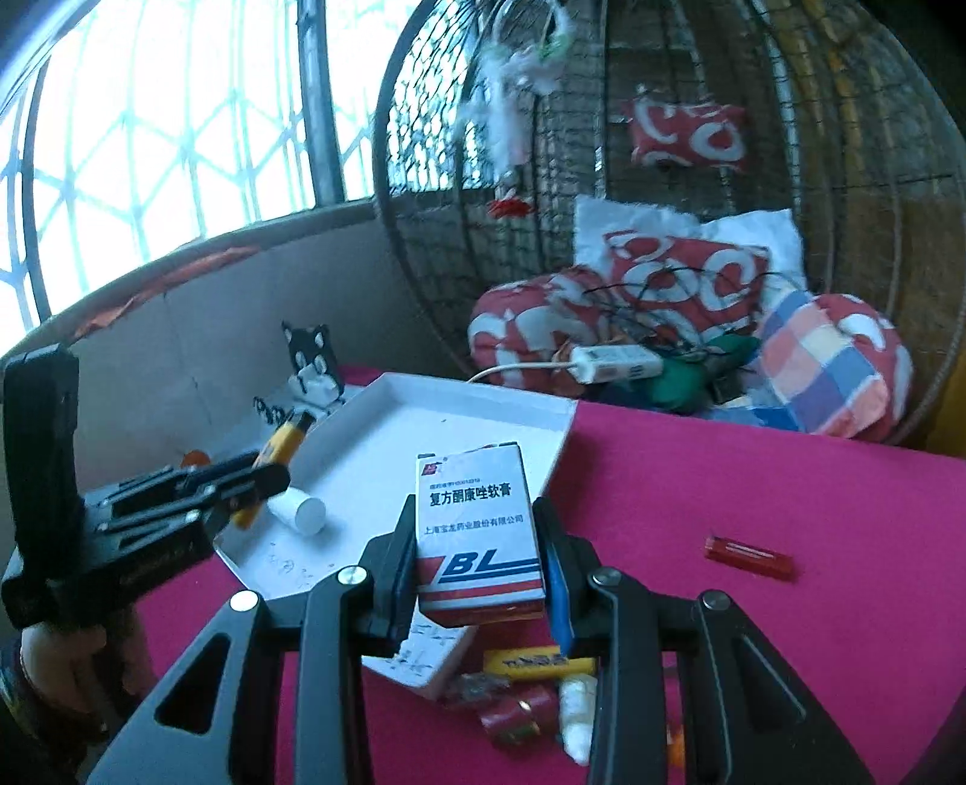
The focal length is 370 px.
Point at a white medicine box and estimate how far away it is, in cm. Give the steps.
Pixel: (477, 532)
Edge pixels: (418, 544), (535, 526)
Apparent size = sqrt((535 - 418)^2 + (544 - 526)^2) = 118 px
Real size ≈ 3.1 cm
Distance = focal length * real size / apparent size = 370 * 3.1 / 118 = 9.7 cm
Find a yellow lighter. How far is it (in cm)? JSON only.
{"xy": [538, 662], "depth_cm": 18.6}
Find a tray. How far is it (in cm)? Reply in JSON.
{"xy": [342, 488], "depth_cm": 35.5}
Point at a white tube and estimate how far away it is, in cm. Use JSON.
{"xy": [577, 719], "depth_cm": 13.4}
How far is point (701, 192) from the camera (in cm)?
70.1
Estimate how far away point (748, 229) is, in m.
0.614
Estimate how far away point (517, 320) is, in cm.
49.4
